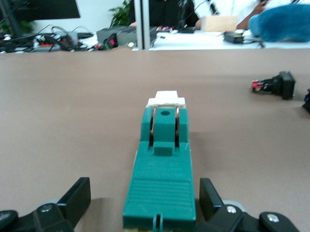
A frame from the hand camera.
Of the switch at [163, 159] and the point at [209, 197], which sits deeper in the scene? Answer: the switch at [163, 159]
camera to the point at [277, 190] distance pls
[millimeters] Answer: 156 mm
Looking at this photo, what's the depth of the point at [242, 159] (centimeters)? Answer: 18.8 cm
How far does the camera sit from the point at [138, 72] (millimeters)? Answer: 445 mm
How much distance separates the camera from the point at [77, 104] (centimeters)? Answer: 30.4 cm
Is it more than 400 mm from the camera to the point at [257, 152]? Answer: no
